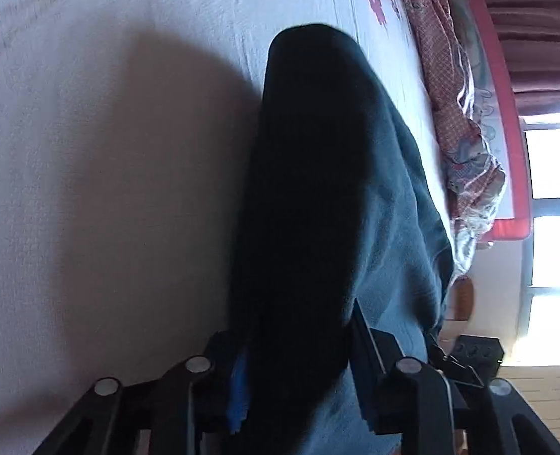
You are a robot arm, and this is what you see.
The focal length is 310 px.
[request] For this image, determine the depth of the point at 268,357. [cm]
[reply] About 10.2 cm.
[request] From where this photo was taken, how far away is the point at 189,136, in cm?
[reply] About 11.6 cm.
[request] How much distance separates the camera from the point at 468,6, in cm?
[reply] About 113.4 cm.
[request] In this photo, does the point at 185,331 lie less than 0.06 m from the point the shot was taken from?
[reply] No.
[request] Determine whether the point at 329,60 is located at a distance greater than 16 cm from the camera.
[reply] No.
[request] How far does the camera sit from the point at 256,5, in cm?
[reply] About 15.1 cm.
